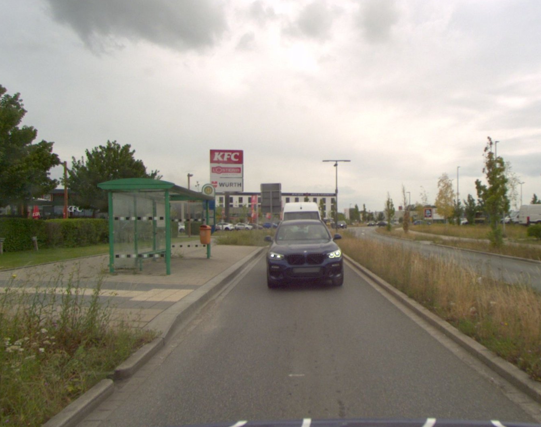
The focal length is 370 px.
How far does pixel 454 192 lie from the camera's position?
42719 mm

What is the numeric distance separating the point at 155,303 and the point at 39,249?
41.1 feet

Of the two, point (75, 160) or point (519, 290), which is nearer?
point (519, 290)

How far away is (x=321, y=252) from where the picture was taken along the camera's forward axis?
26.9 ft

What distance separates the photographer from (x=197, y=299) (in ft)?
25.1

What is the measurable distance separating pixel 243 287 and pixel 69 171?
1804 centimetres

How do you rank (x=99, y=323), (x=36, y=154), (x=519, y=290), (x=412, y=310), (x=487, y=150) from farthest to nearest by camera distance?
(x=487, y=150) → (x=36, y=154) → (x=519, y=290) → (x=412, y=310) → (x=99, y=323)

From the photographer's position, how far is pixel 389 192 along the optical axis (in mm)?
47099

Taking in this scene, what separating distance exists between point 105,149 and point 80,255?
1109 centimetres

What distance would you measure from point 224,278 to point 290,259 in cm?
289

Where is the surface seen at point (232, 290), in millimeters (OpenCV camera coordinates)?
(-921, 2032, 9648)

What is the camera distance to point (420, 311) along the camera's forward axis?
6.13 m

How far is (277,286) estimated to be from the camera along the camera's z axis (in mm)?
8334

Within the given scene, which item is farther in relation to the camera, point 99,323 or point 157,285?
point 157,285

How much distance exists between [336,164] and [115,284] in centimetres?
2669

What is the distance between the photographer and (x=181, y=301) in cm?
744

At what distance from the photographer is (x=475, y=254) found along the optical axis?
1790 cm

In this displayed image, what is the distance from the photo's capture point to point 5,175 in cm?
1372

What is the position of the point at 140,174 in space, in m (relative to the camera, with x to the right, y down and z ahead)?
(-8.00, -2.40, 24.61)

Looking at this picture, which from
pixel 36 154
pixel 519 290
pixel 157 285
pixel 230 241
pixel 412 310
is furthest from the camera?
pixel 230 241

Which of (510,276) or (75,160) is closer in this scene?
(510,276)

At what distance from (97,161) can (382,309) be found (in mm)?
21587

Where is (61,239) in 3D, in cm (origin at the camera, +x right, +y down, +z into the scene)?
(-980, 130, 1865)
